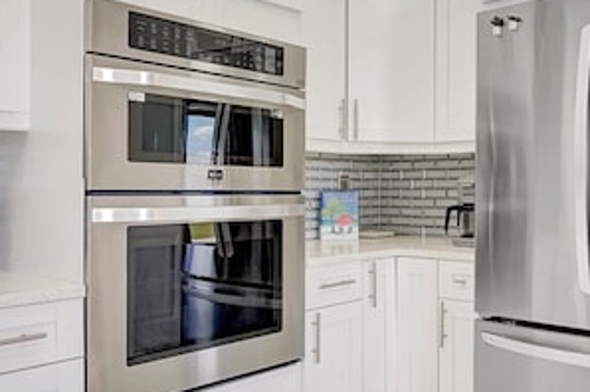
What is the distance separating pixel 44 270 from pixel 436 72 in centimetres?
186

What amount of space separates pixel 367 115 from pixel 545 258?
4.11 feet

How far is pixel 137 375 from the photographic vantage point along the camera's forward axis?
2071mm

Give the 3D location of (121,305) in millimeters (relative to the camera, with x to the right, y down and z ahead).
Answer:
(-474, 313, 2058)

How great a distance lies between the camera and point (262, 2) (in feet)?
8.22

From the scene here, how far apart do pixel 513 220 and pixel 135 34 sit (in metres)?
1.30

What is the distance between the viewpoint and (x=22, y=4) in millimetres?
2239

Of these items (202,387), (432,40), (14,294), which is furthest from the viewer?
(432,40)

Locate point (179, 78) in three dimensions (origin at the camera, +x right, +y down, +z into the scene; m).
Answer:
(-0.32, -0.34, 2.19)

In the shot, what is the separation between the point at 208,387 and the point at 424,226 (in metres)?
1.72

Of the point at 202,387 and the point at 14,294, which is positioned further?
the point at 202,387

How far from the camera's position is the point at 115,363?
203 cm

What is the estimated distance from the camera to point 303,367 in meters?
2.57

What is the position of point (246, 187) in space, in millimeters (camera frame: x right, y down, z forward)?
(-149, -24, 2374)

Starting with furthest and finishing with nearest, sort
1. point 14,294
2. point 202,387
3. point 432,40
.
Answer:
point 432,40, point 202,387, point 14,294

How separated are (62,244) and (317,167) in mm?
1656

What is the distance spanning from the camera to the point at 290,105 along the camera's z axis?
2528 mm

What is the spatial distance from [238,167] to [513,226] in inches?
36.8

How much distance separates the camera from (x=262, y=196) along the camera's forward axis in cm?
242

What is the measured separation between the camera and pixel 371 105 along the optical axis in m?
3.22

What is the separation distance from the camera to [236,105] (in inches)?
93.0

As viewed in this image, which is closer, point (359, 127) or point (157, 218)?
point (157, 218)

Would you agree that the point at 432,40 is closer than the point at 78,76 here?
No
